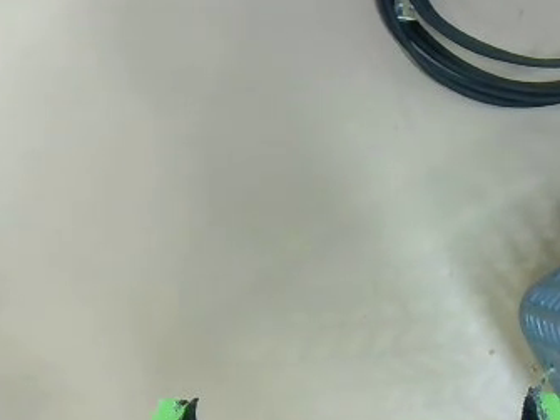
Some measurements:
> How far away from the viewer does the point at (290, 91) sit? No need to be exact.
~0.32 meters.
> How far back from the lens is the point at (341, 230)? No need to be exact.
~0.31 meters.
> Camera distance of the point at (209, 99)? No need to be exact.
~0.32 meters.
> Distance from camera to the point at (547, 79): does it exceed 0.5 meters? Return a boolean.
False
